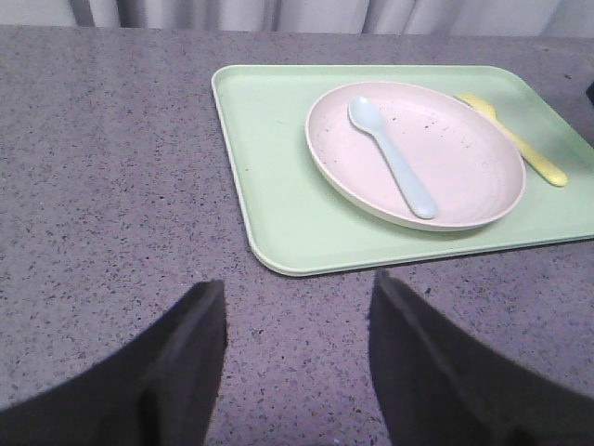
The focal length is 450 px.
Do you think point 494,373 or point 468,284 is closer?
point 494,373

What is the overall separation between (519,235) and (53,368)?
1.162ft

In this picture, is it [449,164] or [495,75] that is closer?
[449,164]

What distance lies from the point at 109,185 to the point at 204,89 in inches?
6.22

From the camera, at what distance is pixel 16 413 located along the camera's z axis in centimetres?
6.3

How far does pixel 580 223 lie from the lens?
409mm

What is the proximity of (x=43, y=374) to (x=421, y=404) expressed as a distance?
9.58 inches

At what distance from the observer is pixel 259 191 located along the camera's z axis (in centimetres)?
37.6

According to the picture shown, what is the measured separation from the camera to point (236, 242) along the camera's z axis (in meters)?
0.34

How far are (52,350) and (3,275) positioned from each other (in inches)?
2.62

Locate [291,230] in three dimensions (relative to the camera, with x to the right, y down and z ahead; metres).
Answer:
(-0.004, 0.022, 0.352)

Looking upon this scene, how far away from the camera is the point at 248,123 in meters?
0.44

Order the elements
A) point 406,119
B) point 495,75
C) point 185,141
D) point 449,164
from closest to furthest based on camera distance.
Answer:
1. point 185,141
2. point 449,164
3. point 406,119
4. point 495,75

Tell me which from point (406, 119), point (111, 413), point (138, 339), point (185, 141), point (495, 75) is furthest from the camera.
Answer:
point (495, 75)

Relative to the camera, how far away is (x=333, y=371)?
0.28m

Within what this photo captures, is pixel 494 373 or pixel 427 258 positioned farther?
pixel 427 258

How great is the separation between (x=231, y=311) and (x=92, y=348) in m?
0.08

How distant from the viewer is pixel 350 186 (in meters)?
0.39

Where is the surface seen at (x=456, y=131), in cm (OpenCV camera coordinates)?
(16.1, -7.2, 46.5)

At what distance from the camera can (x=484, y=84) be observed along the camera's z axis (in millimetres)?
564

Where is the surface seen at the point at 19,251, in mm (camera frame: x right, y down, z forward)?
(-185, 33, 306)

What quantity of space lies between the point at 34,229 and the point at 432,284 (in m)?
0.29

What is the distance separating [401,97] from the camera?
482 mm
